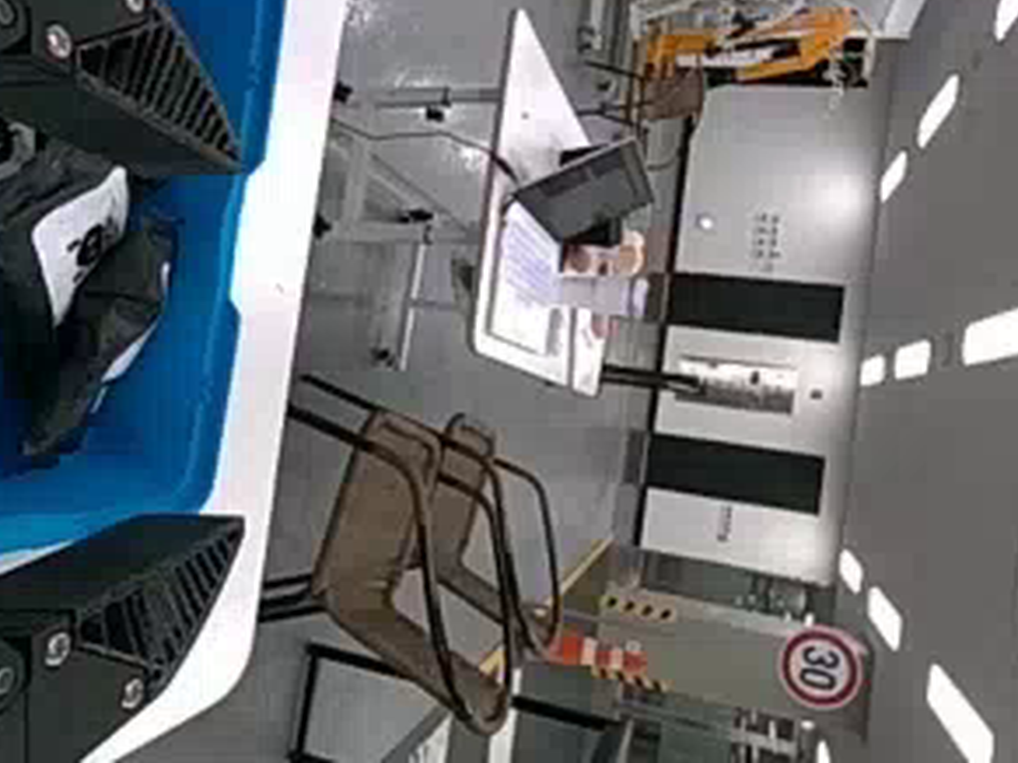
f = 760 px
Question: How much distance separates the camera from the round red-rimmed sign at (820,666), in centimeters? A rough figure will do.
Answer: 444 centimeters.

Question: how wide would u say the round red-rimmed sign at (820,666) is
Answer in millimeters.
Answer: 451 millimeters.

